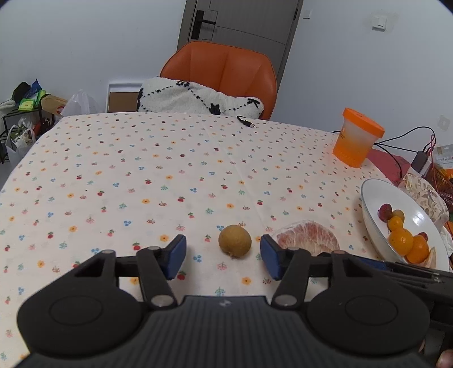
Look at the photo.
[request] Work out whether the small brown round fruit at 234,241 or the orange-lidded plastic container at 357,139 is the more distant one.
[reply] The orange-lidded plastic container is further away.
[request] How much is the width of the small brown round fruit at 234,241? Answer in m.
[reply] 0.028 meters
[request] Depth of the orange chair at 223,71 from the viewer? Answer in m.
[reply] About 0.772 meters from the camera.
